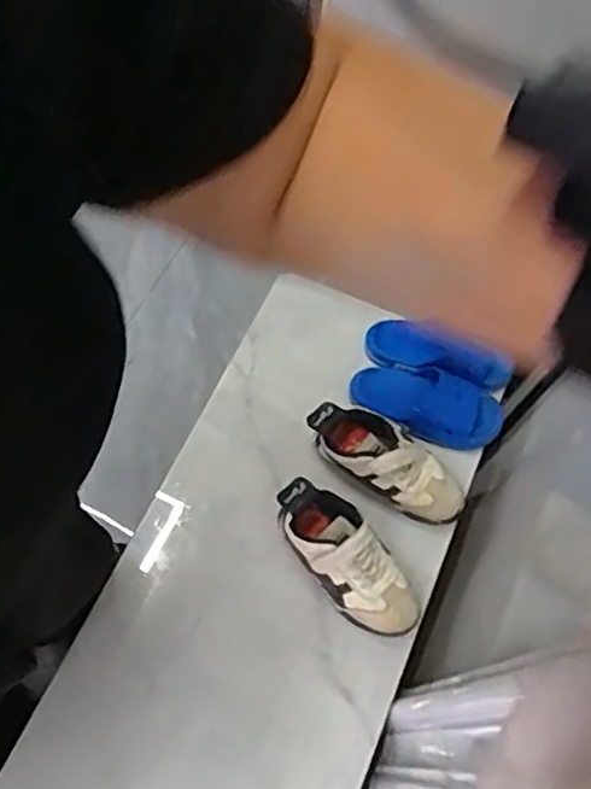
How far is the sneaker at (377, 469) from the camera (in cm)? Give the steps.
Opposite edges: (314, 410), (460, 513)
Actual size across the line of sight ≈ 20.0 cm
Size in the image = sqrt((460 - 314)^2 + (513 - 410)^2) = 179 px
Focal length ≈ 710 px
Depth = focal length * actual size / size in the image = 710 * 20.0 / 179 = 79.3 cm
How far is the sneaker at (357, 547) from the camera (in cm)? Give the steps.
Opposite edges: (290, 482), (405, 634)
Actual size across the line of sight ≈ 20.5 cm
Size in the image = sqrt((405 - 290)^2 + (634 - 482)^2) = 191 px
Depth = focal length * actual size / size in the image = 710 * 20.5 / 191 = 76.2 cm
